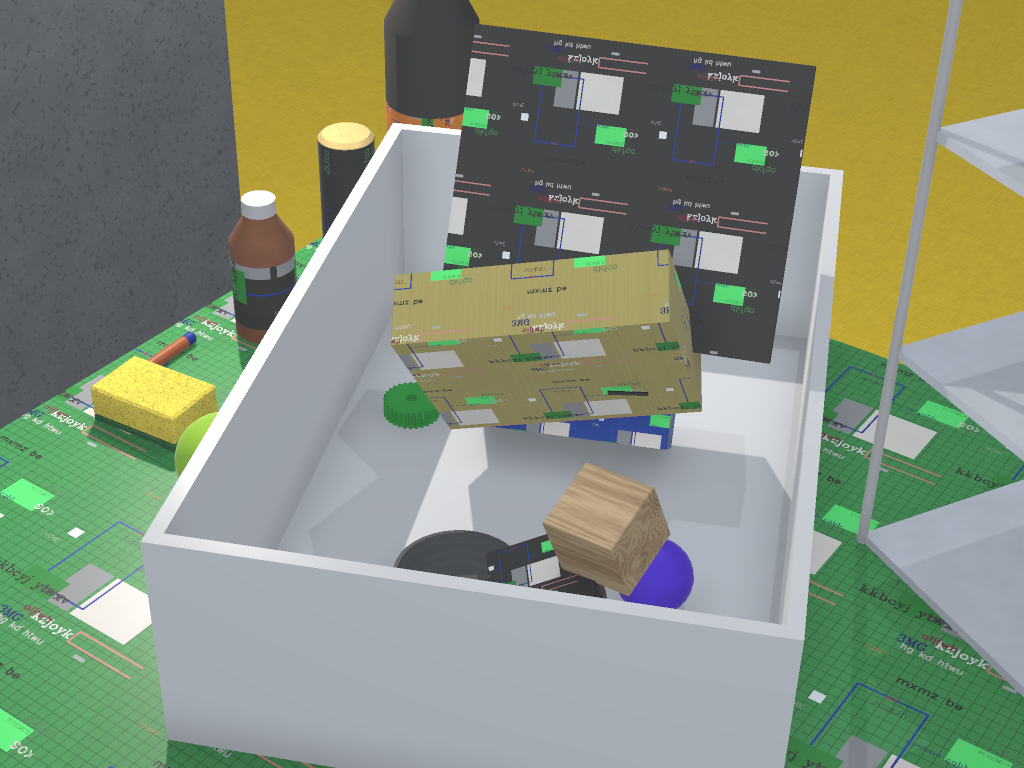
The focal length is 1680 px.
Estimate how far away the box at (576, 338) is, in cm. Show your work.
True size: about 21.5 cm
Edge pixels: (395, 351), (690, 330)
Apparent size = sqrt((690 - 395)^2 + (351 - 330)^2) = 296 px
Distance = focal length * true size / apparent size = 1680 * 21.5 / 296 = 122.0 cm
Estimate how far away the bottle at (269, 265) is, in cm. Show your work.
True size: about 5.6 cm
Edge pixels: (231, 269), (295, 263)
Apparent size = sqrt((295 - 231)^2 + (269 - 263)^2) = 64 px
Distance = focal length * true size / apparent size = 1680 * 5.6 / 64 = 147.0 cm
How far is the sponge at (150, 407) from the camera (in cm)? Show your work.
True size: about 6.3 cm
Edge pixels: (139, 436), (166, 368)
Apparent size = sqrt((166 - 139)^2 + (436 - 368)^2) = 73 px
Distance = focal length * true size / apparent size = 1680 * 6.3 / 73 = 145.0 cm
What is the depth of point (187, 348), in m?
1.503
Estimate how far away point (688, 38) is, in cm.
418.8
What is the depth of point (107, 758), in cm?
109.8
